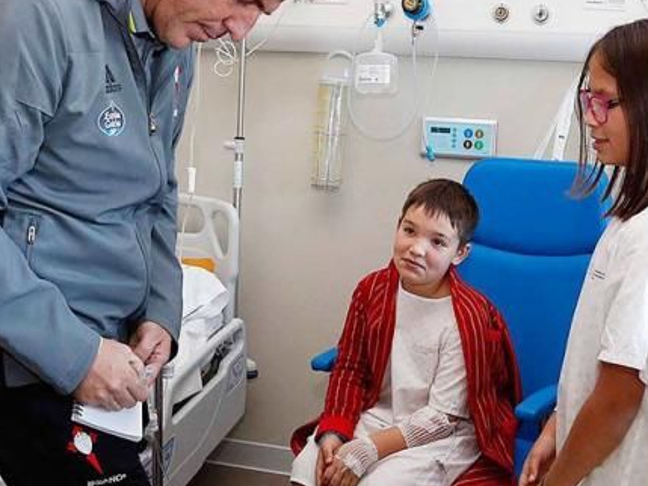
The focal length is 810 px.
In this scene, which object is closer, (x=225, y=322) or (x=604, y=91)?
(x=604, y=91)

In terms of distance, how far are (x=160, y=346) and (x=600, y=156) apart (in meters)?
0.79

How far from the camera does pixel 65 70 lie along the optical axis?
1.09m

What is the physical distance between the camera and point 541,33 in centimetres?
242

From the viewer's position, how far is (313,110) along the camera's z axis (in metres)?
2.75

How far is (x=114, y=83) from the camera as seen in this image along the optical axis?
3.81 feet

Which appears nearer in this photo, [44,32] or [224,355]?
[44,32]

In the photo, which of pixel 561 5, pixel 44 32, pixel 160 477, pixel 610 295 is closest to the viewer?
pixel 44 32

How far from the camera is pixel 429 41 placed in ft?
8.37

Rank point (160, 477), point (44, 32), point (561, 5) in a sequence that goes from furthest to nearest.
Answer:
point (561, 5) → point (160, 477) → point (44, 32)

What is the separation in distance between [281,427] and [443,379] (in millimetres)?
1150

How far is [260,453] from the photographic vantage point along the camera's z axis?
9.72ft

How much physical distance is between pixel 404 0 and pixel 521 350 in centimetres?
111

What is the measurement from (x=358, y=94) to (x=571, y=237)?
935 millimetres

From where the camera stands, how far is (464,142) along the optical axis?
258 centimetres

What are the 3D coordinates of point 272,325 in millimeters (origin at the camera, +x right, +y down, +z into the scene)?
(-178, 295, 2900)

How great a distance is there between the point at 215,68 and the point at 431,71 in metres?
0.76

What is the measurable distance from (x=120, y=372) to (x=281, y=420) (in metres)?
1.83

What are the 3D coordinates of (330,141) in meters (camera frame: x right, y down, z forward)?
(0.02, -0.34, 2.70)

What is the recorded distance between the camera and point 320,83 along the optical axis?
2711mm

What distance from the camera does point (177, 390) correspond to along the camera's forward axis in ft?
7.38

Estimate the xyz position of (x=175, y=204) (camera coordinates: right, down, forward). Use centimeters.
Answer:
(-25, -7, 143)

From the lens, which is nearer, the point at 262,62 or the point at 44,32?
the point at 44,32
